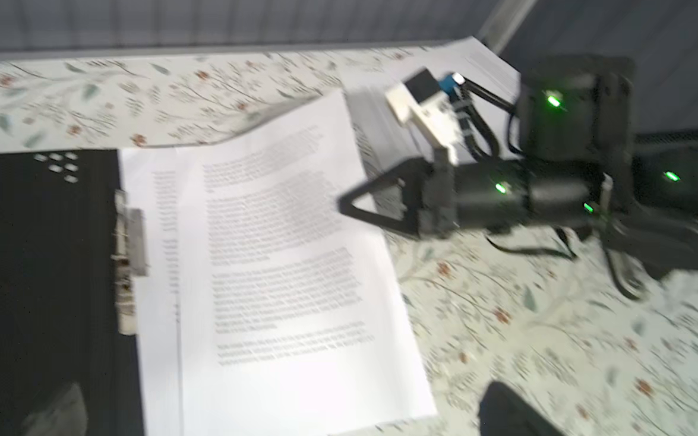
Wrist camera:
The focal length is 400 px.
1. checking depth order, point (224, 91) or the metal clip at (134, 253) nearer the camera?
metal clip at (134, 253)
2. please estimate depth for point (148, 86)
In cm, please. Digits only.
47.7
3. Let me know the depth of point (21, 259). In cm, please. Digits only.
31.6
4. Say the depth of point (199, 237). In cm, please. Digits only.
39.5
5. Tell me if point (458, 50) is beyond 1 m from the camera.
no
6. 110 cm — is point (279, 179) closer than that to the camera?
yes
